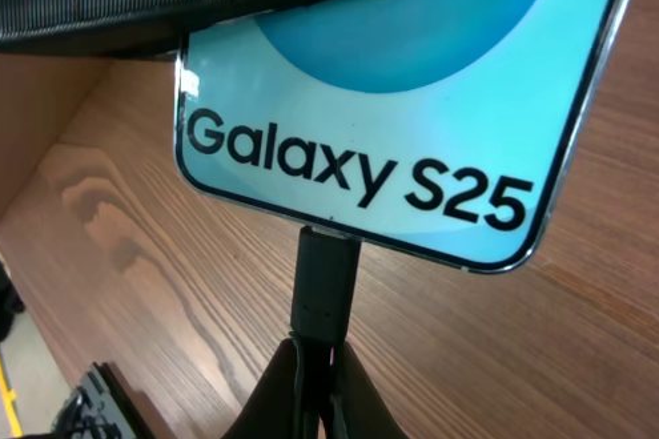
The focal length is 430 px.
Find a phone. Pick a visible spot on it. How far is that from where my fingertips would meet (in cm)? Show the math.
Where the fingertips would meet: pixel (317, 359), depth ≈ 9.5 cm
Phone: pixel (382, 108), depth ≈ 7.3 cm
Forward = object depth − fingertip depth = 7.3 − 9.5 = -2.2 cm
Right of the fingertips ≈ 1.1 cm
Down from the fingertips ≈ -5.0 cm
Distance = √(forward² + right² + down²) = √((-2.2)² + 1.1² + (-5.0)²) = 5.6 cm
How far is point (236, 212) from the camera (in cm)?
50.3
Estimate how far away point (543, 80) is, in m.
0.064
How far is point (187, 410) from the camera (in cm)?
43.9
